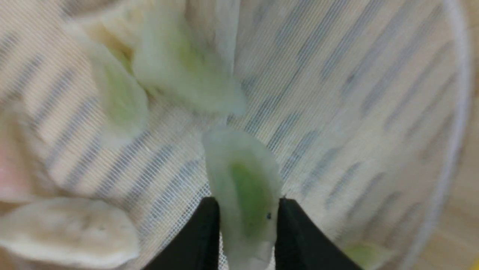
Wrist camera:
Figure out the length of the pale green dumpling at pixel (180, 69). I need it in millimeters. Reply in plain English. Answer: The maximum extent of the pale green dumpling at pixel (180, 69) is roughly 44 mm.
Grasp planning: width of the pale green dumpling at pixel (180, 69) (millimeters)? Reply in plain English. Answer: The pale green dumpling at pixel (180, 69) has a width of 27 mm.
